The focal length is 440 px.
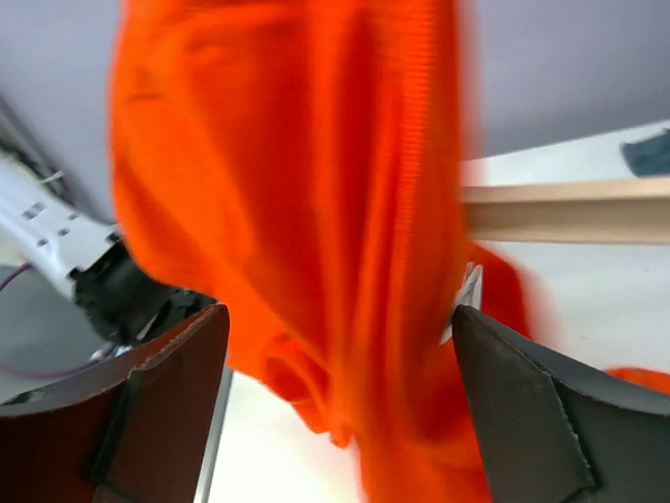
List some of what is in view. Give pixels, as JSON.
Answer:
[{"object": "hanger", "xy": [587, 209]}, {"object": "t-shirt", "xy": [318, 198]}]

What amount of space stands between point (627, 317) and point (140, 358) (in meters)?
0.424

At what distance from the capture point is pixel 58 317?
0.604 meters

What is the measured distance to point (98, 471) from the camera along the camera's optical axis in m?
0.072

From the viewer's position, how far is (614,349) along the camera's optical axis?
0.369 meters

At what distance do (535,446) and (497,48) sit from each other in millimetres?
583

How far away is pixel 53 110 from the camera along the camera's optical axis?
24.54 inches

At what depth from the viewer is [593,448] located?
66 millimetres

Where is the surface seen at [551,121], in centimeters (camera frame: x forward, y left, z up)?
(61.9, -30.9, 18.5)

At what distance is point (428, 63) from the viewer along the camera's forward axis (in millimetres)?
100

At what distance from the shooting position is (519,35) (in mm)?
547

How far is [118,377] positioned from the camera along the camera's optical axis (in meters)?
0.086

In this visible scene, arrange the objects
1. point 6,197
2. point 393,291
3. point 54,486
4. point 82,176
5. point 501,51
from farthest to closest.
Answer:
1. point 82,176
2. point 501,51
3. point 6,197
4. point 393,291
5. point 54,486

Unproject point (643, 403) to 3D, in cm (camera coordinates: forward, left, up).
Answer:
(6.5, -4.7, -2.3)

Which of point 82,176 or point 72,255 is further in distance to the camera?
point 82,176

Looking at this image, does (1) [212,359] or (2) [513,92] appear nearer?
(1) [212,359]

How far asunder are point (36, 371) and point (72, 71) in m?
0.387

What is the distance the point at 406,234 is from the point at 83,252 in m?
0.363
